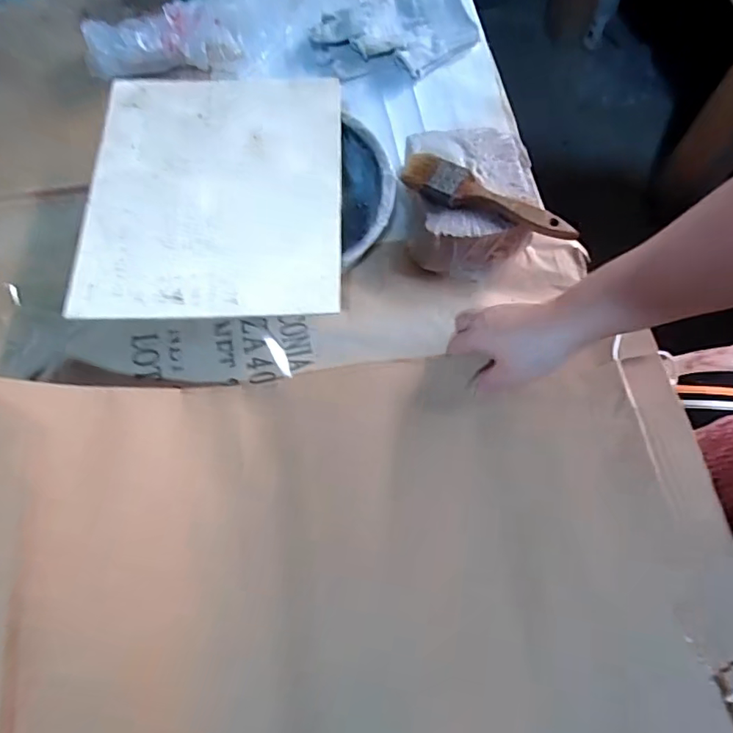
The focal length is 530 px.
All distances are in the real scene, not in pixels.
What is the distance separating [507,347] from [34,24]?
32.89 inches

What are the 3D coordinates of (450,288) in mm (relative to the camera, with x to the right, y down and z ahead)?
(89, -83, 557)

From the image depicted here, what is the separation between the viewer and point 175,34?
25.81 inches

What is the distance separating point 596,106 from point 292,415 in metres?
1.431

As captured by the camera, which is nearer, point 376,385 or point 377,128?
point 376,385

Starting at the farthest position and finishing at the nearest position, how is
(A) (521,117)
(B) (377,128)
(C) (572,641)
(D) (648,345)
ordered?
1. (A) (521,117)
2. (B) (377,128)
3. (D) (648,345)
4. (C) (572,641)

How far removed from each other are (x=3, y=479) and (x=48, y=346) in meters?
0.195

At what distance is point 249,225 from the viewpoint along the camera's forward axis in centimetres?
50.4

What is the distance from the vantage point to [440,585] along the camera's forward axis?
425mm

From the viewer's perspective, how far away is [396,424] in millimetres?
471

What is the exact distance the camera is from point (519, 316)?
416 mm

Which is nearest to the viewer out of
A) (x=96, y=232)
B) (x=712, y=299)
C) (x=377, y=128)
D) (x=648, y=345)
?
(x=712, y=299)

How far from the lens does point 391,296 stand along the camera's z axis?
548 mm

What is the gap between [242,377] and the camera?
52.7 cm

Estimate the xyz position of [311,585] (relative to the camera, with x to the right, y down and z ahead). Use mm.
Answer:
(-44, 175, 423)

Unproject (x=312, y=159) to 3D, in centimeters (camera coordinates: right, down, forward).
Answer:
(-5.5, -20.9, 53.4)

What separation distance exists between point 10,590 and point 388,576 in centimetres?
26.8

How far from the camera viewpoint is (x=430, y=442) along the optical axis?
46.5 centimetres

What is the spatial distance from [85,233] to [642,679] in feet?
1.916

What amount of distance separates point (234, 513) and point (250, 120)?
0.393 metres

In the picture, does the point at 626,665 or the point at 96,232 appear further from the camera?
the point at 96,232

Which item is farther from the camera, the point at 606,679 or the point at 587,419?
the point at 587,419

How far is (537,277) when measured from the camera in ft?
1.832
